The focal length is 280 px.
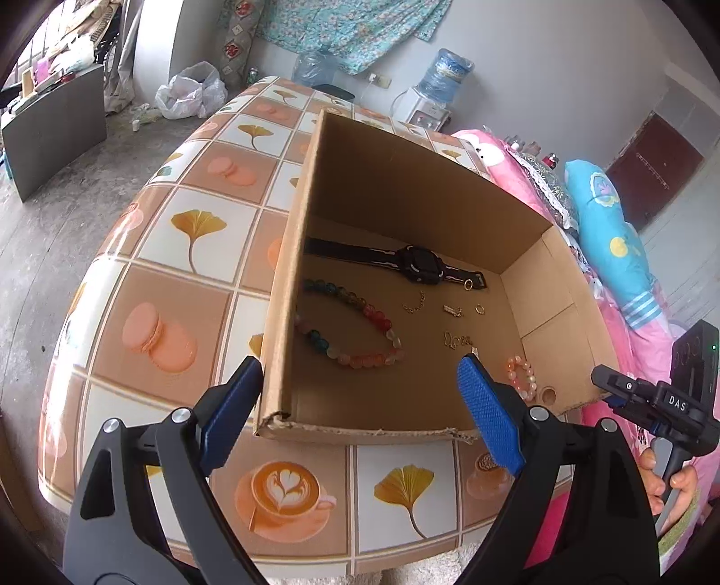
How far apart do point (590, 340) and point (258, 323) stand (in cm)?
31.2

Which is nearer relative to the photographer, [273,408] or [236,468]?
[273,408]

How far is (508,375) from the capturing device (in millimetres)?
266

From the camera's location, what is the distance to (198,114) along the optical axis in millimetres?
1038

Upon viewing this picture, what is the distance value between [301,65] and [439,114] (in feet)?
3.11

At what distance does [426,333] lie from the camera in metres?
0.25

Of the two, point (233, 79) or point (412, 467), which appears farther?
point (233, 79)

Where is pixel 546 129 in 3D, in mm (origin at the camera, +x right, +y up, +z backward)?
(1585, 1355, -1709)

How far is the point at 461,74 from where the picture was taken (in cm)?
128.4

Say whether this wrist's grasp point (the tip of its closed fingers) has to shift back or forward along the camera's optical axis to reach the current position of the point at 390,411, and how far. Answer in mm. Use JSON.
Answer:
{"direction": "forward", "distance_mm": 65}

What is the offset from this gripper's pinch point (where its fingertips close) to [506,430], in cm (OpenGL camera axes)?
(4.3, -0.8, 6.5)

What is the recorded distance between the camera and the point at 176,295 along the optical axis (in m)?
0.17

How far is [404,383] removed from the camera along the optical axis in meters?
0.21

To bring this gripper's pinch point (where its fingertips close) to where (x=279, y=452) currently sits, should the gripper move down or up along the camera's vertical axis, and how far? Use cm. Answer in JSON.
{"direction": "down", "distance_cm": 7.2}

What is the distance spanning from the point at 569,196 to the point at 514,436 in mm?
777

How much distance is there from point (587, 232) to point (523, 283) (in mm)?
522

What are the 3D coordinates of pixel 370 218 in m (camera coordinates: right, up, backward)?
(0.008, 0.069, -0.277)

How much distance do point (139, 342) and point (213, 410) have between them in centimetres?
13.1

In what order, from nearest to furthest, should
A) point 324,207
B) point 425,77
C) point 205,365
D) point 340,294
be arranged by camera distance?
1. point 205,365
2. point 340,294
3. point 324,207
4. point 425,77

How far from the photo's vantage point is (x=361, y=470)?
163mm

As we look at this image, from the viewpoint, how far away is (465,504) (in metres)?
0.17

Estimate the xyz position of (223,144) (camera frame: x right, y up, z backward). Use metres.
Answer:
(-0.173, 0.177, -0.281)

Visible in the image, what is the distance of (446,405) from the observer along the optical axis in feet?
0.71

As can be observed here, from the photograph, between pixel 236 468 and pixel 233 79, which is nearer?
pixel 236 468

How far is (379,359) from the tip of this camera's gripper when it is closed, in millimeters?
86

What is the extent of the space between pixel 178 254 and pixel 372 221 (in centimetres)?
18.8

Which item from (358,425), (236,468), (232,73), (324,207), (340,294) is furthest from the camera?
(232,73)
